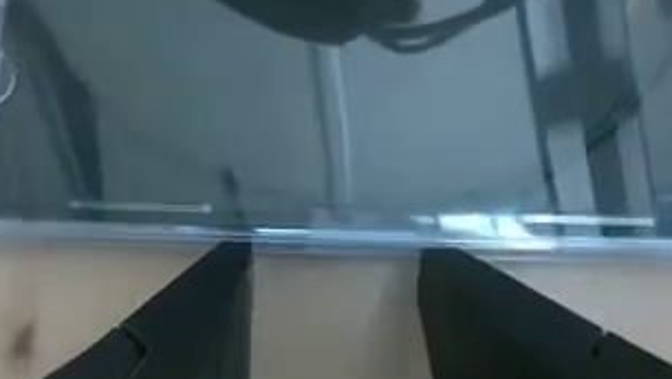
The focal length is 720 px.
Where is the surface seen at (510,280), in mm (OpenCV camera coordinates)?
(21, 11, 93)

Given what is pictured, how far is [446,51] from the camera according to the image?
128 millimetres

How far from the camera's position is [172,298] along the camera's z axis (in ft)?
0.273

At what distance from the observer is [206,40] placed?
124mm

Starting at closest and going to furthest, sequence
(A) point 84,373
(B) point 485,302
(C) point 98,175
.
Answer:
(A) point 84,373 → (B) point 485,302 → (C) point 98,175

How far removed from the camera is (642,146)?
127 millimetres

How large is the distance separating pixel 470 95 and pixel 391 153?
0.058 ft

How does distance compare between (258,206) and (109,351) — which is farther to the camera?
(258,206)

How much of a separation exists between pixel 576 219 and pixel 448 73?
3.2 centimetres

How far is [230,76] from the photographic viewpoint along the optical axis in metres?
0.123

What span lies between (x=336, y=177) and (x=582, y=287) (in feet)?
0.142

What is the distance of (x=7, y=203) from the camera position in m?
0.113

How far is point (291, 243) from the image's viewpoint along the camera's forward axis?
117 mm

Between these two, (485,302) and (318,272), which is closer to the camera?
(485,302)

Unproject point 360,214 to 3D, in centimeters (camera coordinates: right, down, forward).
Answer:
(0.4, 0.4, 11.9)

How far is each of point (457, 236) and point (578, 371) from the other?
5.2cm

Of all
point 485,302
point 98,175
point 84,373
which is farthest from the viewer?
point 98,175

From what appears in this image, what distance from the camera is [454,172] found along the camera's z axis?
0.402 ft

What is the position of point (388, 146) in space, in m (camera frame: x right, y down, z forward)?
(0.009, -0.007, 0.123)

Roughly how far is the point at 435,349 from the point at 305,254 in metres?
0.027

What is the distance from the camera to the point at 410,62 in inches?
5.00

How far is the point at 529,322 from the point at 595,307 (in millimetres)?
44

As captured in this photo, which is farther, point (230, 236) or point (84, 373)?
point (230, 236)
